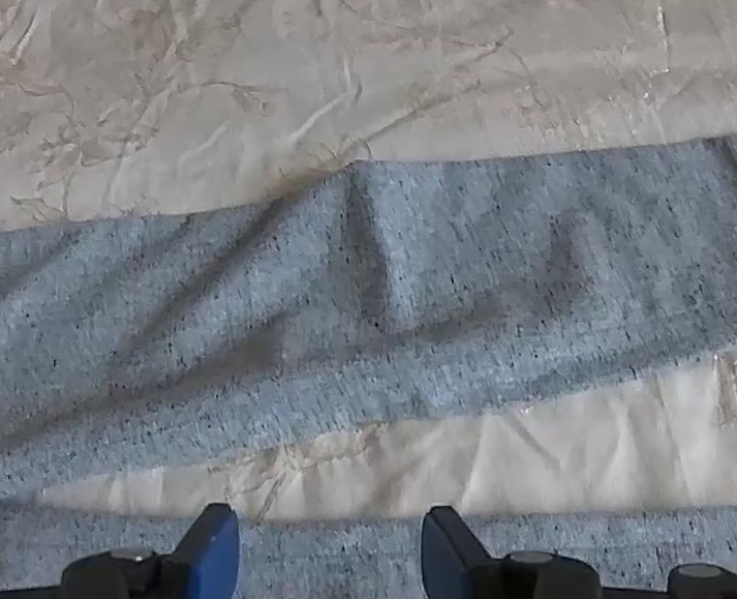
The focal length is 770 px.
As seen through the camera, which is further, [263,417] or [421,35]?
[421,35]

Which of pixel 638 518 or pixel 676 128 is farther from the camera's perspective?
pixel 676 128

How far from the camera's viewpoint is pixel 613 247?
16.30 inches

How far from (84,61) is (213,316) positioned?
270mm

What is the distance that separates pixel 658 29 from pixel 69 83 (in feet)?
1.42

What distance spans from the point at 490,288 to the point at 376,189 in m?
0.09

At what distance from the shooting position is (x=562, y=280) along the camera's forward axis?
40.7 cm

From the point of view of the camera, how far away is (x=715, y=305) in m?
0.39

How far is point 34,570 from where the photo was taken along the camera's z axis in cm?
34.5

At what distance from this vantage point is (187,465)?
37.5 centimetres

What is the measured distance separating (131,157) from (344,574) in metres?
0.30

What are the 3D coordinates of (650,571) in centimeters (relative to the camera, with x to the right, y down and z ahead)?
(12.9, 12.0, 31.9)

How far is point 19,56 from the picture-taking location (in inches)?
22.43

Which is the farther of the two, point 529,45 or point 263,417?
point 529,45

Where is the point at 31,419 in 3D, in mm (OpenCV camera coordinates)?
(-187, 65, 398)

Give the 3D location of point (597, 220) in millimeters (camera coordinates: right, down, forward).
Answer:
(130, -45, 425)

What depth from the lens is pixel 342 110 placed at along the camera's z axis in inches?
19.20

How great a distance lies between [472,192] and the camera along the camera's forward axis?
0.44m

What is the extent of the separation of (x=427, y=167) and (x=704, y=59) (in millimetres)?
217

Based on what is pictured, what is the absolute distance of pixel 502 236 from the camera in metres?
0.43

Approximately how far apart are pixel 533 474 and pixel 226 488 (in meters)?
0.15
